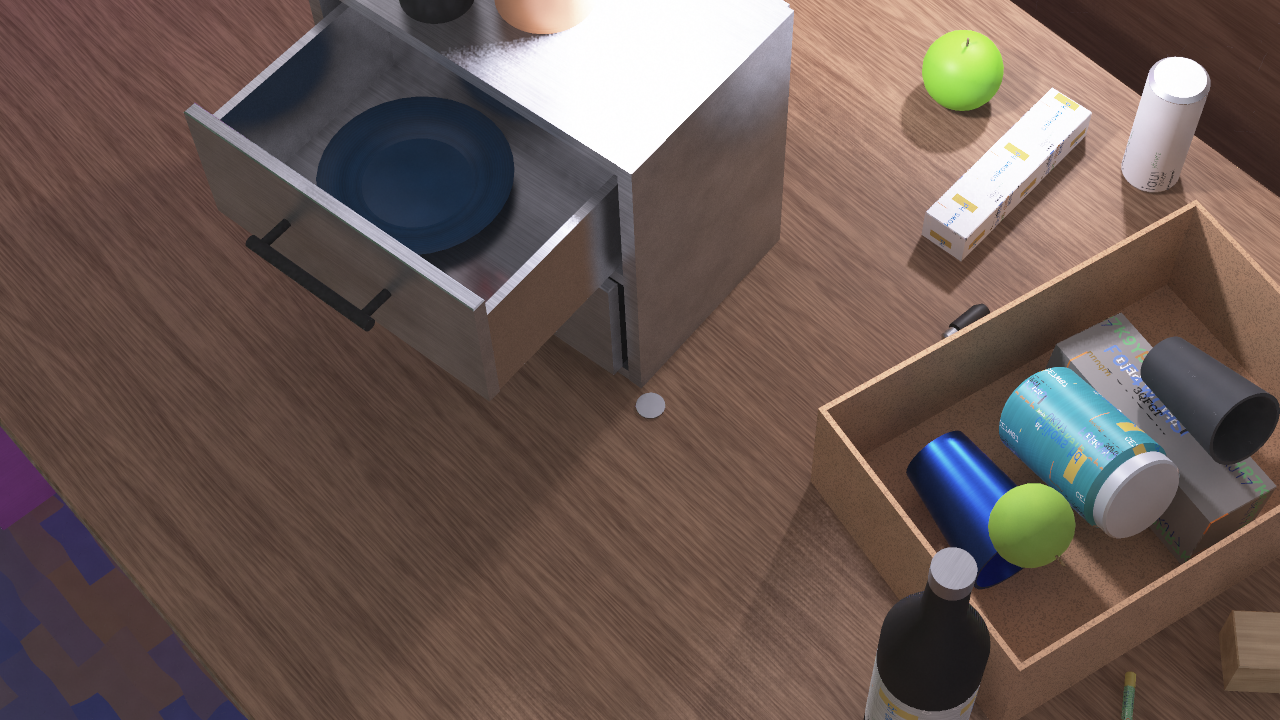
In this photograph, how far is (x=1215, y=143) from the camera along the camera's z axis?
87.08 inches

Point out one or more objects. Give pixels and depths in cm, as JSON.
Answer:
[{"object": "plate", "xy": [420, 170], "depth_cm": 160.1}]

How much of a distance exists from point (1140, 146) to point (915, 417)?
334mm

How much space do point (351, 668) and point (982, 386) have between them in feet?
1.903

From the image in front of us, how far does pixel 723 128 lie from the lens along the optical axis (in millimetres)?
1513

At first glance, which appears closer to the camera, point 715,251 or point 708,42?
point 708,42

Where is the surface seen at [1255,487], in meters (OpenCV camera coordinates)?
(0.485, 0.100, 1.532)

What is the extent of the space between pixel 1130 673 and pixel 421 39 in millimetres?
739

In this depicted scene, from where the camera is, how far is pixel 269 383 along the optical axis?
1.691 m

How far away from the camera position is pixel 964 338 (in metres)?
1.565

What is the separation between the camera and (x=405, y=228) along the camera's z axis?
156.9cm

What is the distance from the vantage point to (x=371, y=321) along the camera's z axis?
1451 millimetres

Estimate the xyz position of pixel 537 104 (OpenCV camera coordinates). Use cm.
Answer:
(-7.7, -19.2, 145.8)

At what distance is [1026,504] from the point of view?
144.6 centimetres

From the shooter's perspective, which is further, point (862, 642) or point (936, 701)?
point (862, 642)

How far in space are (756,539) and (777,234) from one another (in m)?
0.300

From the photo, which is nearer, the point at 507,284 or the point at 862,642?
the point at 507,284

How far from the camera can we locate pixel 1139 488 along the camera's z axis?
1482 mm
